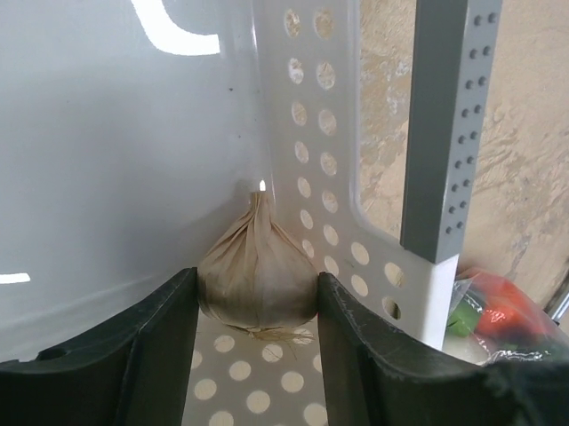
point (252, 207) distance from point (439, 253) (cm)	7
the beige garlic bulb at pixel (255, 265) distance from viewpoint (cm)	13
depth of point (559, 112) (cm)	27
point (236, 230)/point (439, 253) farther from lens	point (236, 230)
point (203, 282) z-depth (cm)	13
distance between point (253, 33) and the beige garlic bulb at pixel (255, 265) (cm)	8
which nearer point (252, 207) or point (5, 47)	point (5, 47)
